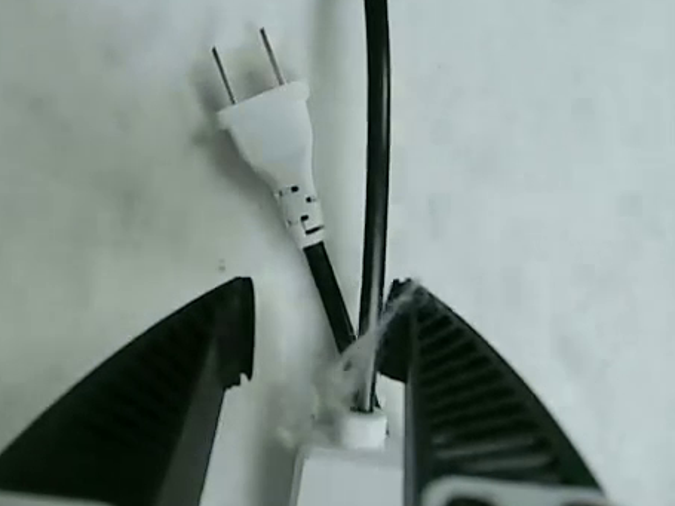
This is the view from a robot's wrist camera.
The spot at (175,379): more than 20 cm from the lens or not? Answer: no
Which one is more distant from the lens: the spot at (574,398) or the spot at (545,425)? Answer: the spot at (574,398)
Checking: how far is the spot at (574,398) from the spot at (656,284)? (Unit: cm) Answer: 3.6 cm
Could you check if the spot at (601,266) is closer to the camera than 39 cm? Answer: yes
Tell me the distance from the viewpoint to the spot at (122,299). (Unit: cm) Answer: 17.1 cm
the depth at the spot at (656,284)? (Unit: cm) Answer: 18.0 cm
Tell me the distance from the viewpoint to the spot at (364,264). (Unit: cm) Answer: 16.7 cm
